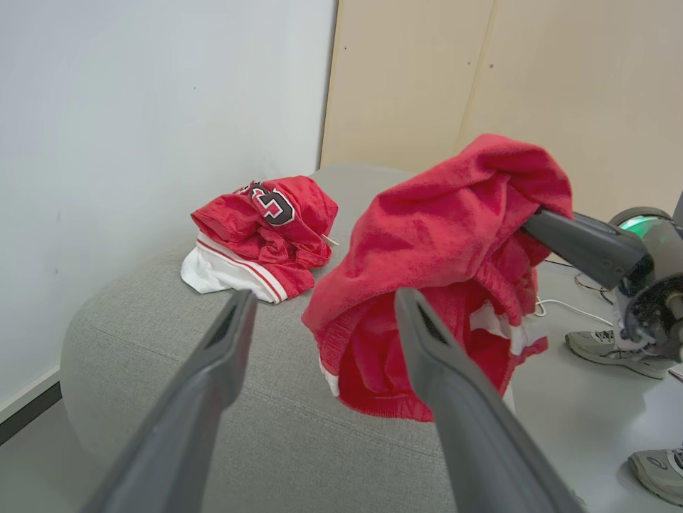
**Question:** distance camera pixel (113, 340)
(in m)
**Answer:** ~0.373 metres.

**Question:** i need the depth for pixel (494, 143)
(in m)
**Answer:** ~0.177 metres.

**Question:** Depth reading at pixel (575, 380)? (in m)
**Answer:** ~0.937 metres.

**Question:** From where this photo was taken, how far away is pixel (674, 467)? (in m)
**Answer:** ~0.653 metres.

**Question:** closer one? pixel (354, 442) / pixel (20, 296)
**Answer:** Pixel (354, 442).

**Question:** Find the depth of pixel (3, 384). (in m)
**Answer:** ~0.520 metres.

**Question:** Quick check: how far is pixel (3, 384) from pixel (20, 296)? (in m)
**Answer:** ~0.155 metres.

